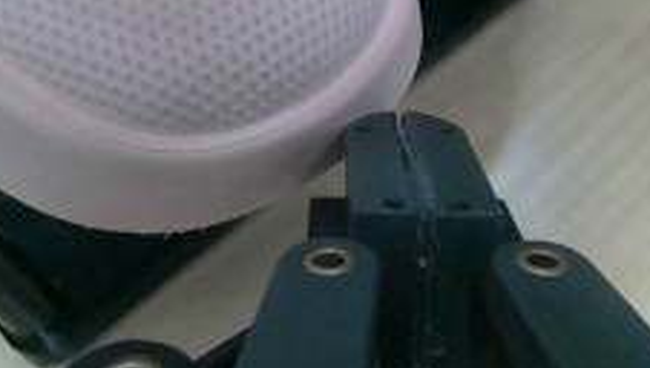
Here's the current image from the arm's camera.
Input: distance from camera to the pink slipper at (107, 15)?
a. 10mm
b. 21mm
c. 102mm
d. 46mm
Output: c. 102mm
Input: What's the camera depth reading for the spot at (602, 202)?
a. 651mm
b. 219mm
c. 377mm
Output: b. 219mm
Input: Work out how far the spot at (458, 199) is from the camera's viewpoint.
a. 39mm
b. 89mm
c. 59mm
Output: b. 89mm
